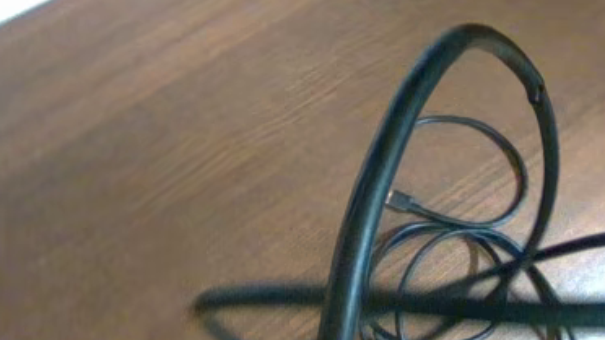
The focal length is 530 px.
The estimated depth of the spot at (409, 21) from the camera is 21.9 inches.
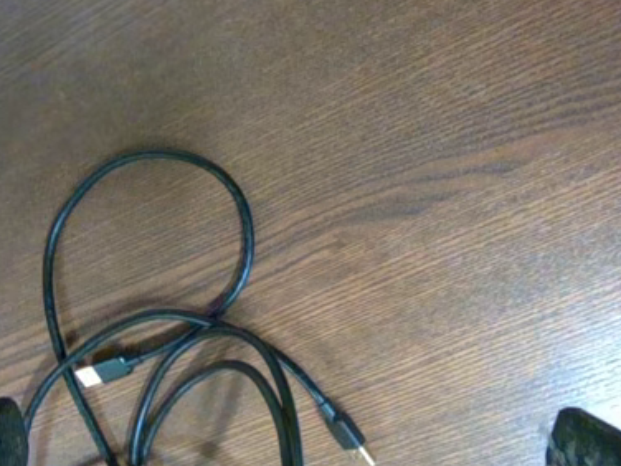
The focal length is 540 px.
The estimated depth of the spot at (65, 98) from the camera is 12.5 inches.
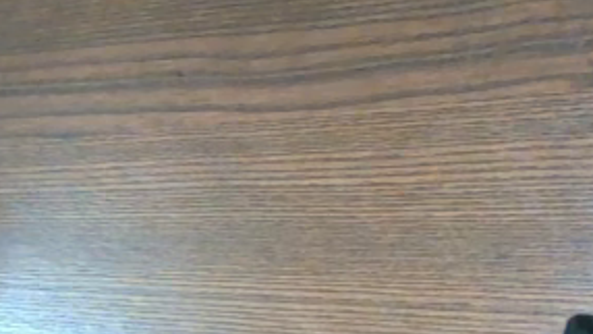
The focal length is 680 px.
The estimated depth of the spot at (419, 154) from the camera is 9.3 inches.
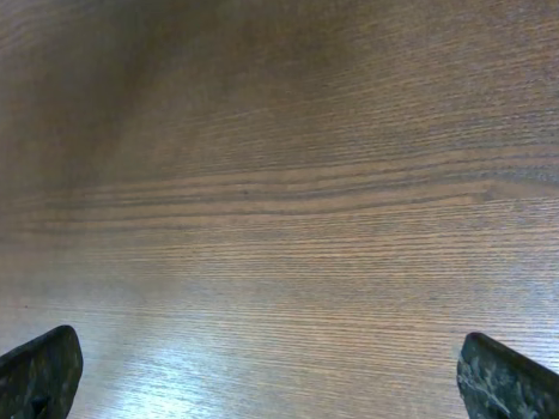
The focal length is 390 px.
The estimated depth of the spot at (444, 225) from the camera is 8.5 inches.
